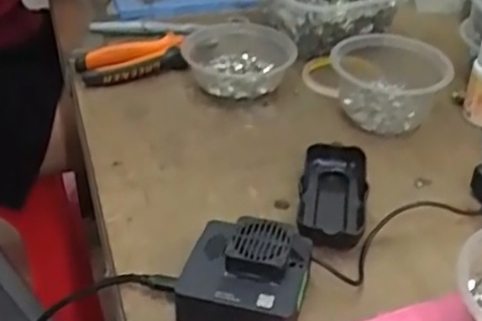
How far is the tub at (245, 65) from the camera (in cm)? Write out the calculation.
Endpoints: (181, 54), (297, 54)
True size ≈ 12.3 cm
Apparent size = 297 - 181 = 116 px
Focal length ≈ 650 px
Distance from the camera = focal length × true size / apparent size = 650 × 12.3 / 116 = 68.9 cm
